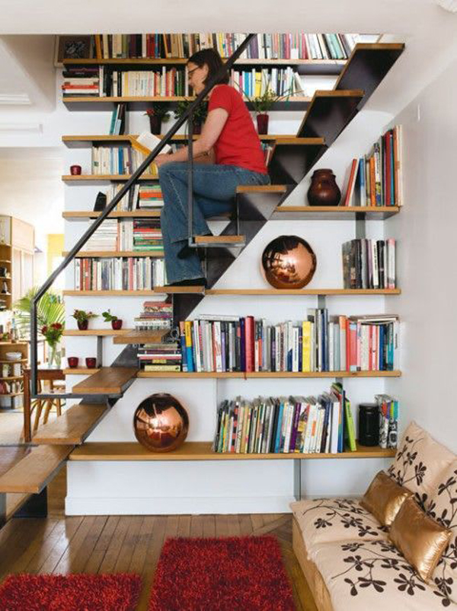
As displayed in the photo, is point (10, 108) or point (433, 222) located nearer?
point (433, 222)

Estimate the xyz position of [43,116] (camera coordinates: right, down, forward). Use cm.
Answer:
(-122, -124, 354)

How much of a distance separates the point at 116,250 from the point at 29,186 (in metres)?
4.63

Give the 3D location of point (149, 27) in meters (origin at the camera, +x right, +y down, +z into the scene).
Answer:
(-0.35, -1.23, 2.39)

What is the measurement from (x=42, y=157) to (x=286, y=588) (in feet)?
10.4

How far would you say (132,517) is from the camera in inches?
135

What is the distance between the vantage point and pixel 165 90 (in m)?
3.40

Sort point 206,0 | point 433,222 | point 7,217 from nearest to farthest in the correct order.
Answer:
point 206,0
point 433,222
point 7,217

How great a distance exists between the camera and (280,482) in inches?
139

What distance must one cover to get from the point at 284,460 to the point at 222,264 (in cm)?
136

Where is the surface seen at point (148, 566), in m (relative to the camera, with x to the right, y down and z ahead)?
(-0.41, 1.33, 2.75)

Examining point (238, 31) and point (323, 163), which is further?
point (323, 163)

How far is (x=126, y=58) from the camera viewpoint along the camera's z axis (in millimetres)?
3354

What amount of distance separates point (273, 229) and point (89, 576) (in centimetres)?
224

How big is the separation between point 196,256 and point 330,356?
3.50ft

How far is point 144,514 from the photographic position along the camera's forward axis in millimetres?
3461

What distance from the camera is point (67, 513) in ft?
11.3

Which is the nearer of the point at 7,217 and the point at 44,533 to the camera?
the point at 44,533

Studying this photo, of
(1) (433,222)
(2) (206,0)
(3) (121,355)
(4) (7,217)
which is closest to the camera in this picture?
(2) (206,0)

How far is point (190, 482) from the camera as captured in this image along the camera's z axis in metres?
3.50

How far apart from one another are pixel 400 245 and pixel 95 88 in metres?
2.12

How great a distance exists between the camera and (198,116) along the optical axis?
3316 millimetres

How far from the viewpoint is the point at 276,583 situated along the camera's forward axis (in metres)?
2.52
